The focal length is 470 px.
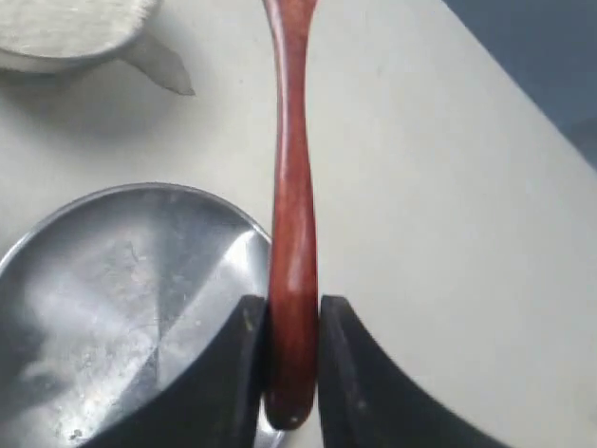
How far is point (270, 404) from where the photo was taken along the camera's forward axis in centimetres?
11.1

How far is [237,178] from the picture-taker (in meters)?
0.353

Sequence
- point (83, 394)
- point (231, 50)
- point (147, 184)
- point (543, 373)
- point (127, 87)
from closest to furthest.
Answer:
point (83, 394), point (147, 184), point (127, 87), point (231, 50), point (543, 373)

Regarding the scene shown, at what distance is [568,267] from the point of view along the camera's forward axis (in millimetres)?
598

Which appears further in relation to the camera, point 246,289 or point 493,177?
point 493,177

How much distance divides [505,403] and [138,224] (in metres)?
0.393

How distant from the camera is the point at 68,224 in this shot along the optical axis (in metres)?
0.270

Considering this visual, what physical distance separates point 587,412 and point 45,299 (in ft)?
1.892

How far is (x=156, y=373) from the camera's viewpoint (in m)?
0.293

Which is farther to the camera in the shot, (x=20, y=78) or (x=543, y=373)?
(x=543, y=373)

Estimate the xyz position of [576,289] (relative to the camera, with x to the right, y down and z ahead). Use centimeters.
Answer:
(34.9, 8.2, 59.7)

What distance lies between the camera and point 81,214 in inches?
10.79

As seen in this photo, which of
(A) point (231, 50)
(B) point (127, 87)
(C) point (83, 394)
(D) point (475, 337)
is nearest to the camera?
(C) point (83, 394)

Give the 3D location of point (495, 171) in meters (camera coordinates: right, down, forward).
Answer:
(0.234, -0.063, 0.556)

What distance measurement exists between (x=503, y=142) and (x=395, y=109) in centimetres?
18.7

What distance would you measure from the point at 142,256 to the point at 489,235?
0.380 metres

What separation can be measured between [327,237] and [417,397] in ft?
1.039

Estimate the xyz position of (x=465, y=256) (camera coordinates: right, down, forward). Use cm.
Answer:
(17.3, 3.4, 48.8)

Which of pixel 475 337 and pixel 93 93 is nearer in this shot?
pixel 93 93

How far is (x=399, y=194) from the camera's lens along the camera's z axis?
0.452 metres

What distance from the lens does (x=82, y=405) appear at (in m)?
0.267

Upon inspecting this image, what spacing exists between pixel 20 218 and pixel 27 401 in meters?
0.099

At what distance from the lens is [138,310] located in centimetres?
29.3
